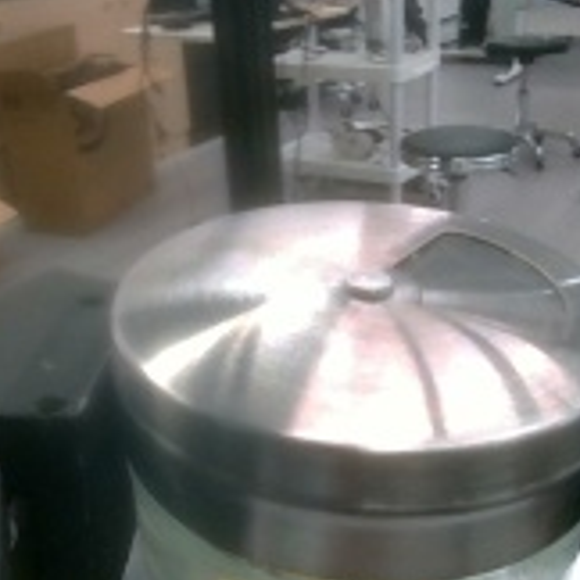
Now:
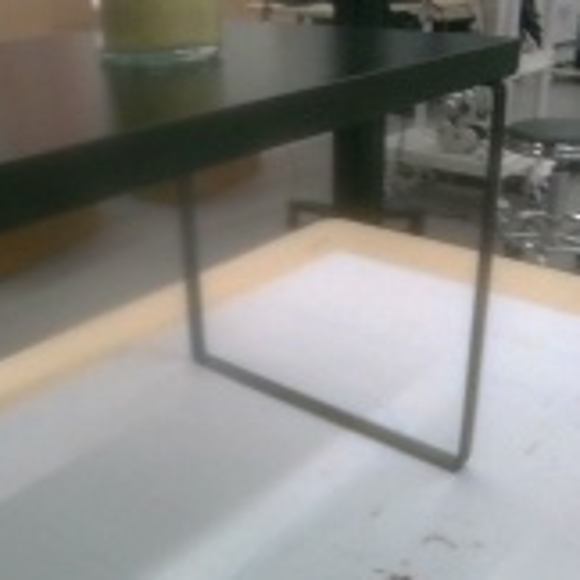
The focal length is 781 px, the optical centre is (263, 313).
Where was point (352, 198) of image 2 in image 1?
hidden
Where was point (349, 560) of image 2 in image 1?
out of view
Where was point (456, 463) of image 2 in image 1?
out of view
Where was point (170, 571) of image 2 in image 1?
out of view
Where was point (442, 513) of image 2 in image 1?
out of view
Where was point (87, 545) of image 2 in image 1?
out of view
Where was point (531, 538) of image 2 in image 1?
out of view
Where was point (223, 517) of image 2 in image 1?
out of view
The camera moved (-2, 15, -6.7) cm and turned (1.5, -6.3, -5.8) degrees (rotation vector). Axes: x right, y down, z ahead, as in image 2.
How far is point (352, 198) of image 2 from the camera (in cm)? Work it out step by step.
Same point in image 1: hidden, so can't triangulate
Estimated depth ≈ 153.1 cm
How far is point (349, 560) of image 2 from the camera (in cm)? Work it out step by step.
Same point in image 1: out of view, so can't triangulate
Estimated depth ≈ 35.8 cm
